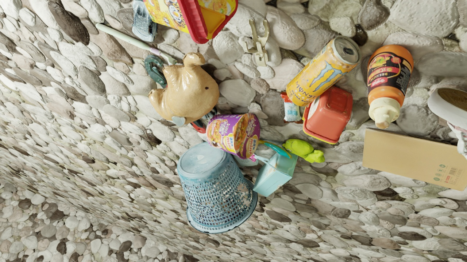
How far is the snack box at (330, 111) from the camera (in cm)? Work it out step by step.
Edges: (339, 88), (315, 138)
True size ≈ 10.7 cm
Size in the image = √((339 − 315)² + (138 − 88)²) = 55 px
Focal length ≈ 330 px
Distance = focal length × true size / size in the image = 330 × 10.7 / 55 = 64.2 cm
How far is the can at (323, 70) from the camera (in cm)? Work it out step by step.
Edges: (354, 41), (293, 102)
True size ≈ 15.3 cm
Size in the image = √((354 − 293)² + (102 − 41)²) = 86 px
Distance = focal length × true size / size in the image = 330 × 15.3 / 86 = 58.7 cm
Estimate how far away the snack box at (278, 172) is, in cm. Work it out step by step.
Edges: (255, 192), (295, 155)
True size ≈ 14.9 cm
Size in the image = √((295 − 255)² + (192 − 155)²) = 54 px
Distance = focal length × true size / size in the image = 330 × 14.9 / 54 = 91.1 cm
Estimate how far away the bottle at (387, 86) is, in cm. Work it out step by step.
Edges: (401, 45), (377, 127)
True size ≈ 12.9 cm
Size in the image = √((401 − 377)² + (127 − 45)²) = 85 px
Distance = focal length × true size / size in the image = 330 × 12.9 / 85 = 50.1 cm
